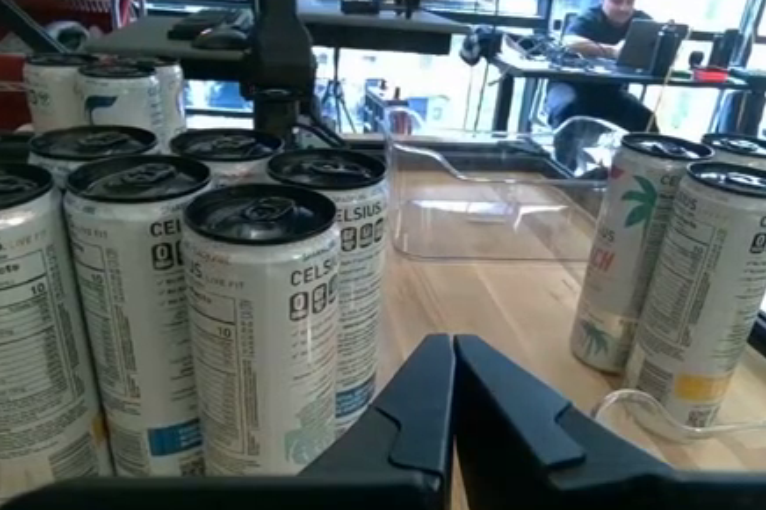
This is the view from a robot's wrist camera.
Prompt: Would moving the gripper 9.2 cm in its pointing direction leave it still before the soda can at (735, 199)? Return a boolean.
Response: True

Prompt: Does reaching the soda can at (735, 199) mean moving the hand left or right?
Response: Easy: right.

